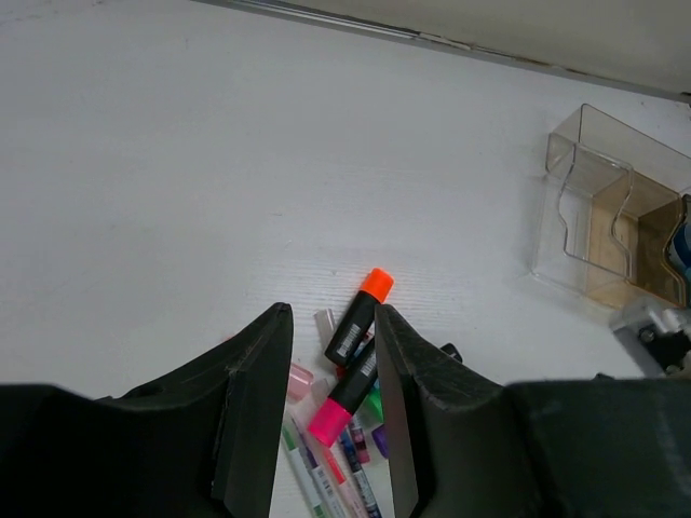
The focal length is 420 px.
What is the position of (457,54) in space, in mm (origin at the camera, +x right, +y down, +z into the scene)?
(153, -297, 590)

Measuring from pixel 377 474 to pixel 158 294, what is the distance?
0.250 meters

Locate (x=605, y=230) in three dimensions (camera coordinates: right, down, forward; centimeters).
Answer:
(33.6, -4.6, 54.9)

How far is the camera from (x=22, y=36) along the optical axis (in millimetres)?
416

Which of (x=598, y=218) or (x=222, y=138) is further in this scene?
(x=598, y=218)

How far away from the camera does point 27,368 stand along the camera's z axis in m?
0.324

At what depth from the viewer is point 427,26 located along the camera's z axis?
58.9 cm

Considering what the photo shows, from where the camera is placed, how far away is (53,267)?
35.3 cm

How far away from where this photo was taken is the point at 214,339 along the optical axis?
1.214ft

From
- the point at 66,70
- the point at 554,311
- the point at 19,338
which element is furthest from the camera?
the point at 554,311

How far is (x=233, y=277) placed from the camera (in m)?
0.393

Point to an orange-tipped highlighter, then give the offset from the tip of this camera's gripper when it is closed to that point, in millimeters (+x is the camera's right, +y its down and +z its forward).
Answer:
[362,313], offset (18, 29, 245)

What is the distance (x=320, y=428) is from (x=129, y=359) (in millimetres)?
168

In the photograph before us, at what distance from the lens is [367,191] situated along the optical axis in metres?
0.467

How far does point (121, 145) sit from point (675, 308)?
60.6 centimetres

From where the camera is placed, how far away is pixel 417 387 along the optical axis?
7.4cm

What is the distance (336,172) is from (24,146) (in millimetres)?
294

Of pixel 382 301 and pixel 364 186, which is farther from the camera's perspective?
pixel 364 186
